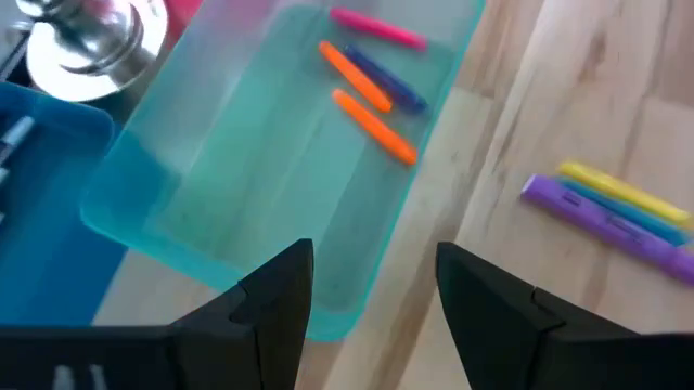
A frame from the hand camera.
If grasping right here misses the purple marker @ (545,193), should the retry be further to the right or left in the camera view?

right

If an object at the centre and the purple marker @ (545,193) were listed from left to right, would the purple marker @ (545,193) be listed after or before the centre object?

after

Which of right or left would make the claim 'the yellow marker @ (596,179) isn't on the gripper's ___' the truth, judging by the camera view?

left

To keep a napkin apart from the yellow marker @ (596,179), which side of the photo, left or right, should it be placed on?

left

